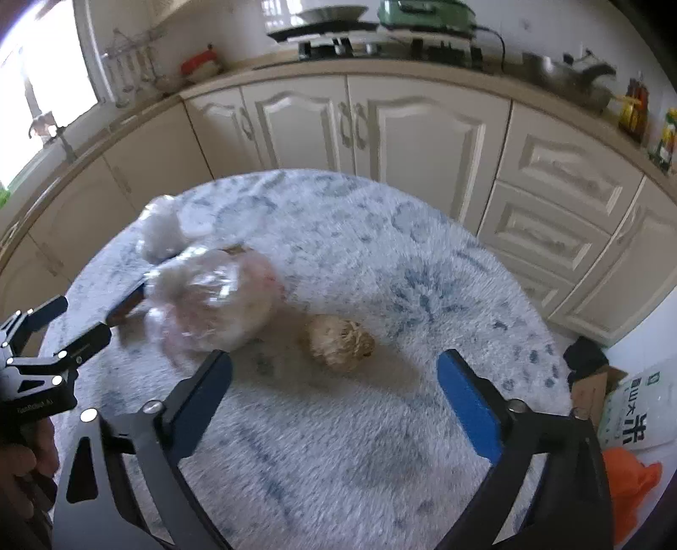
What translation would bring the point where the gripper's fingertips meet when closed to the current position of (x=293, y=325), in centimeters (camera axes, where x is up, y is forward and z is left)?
(0.5, 4.0, 2.7)

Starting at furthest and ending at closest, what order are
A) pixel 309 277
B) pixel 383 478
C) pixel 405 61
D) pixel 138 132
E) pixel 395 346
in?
pixel 138 132 > pixel 405 61 > pixel 309 277 > pixel 395 346 > pixel 383 478

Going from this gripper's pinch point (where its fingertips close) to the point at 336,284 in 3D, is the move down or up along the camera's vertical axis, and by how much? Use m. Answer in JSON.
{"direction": "up", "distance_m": 0.032}

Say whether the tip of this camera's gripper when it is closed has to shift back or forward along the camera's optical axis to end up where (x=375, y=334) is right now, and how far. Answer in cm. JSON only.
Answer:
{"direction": "forward", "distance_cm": 3.0}

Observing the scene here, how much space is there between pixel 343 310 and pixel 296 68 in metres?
0.718

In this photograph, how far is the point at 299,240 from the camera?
0.217 meters

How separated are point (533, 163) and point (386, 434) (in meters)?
0.651

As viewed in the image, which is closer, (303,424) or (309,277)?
(303,424)

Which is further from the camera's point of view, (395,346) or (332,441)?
(395,346)

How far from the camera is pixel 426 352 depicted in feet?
0.481

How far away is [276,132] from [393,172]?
0.424 meters

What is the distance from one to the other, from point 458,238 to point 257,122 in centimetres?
86.6

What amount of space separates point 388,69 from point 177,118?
0.949m

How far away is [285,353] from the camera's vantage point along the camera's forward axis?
0.158 metres

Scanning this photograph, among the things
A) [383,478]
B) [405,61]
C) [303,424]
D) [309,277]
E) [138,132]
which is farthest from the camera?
[138,132]

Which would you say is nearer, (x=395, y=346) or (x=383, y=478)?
(x=383, y=478)

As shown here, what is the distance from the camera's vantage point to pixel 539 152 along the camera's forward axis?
0.405m

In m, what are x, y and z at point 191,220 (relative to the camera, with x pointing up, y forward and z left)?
(0.065, 0.261, 0.161)

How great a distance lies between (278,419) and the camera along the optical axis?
0.133m

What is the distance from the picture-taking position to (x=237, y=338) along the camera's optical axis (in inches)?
5.44

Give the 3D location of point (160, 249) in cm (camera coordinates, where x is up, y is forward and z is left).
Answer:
(2.4, 18.6, 14.5)

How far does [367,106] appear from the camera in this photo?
56.7 cm

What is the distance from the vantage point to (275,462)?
117mm

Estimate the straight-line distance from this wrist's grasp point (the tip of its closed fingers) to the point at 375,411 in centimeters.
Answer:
4.4

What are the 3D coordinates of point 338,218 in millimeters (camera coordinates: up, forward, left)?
(53, 227, -5)

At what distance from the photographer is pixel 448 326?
0.154 m

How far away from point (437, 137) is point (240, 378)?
647 millimetres
